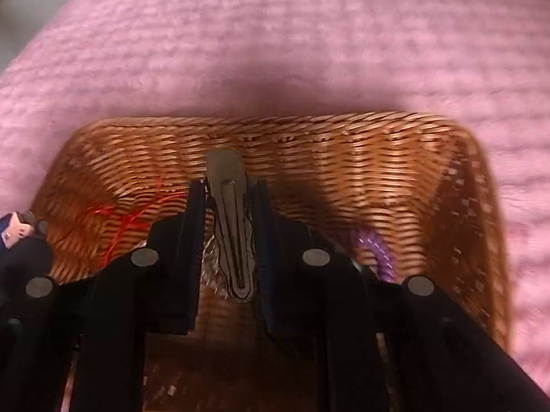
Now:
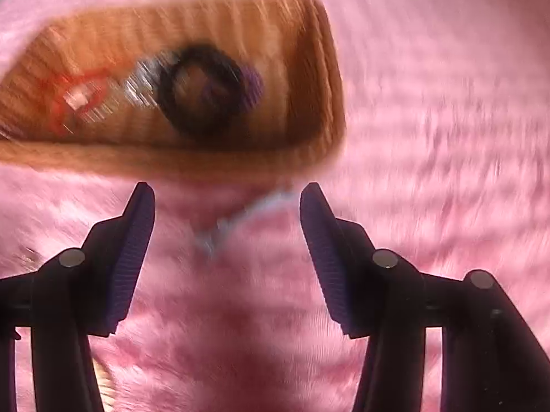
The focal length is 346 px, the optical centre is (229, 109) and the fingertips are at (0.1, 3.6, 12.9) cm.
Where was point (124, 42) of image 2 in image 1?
[190, 167]
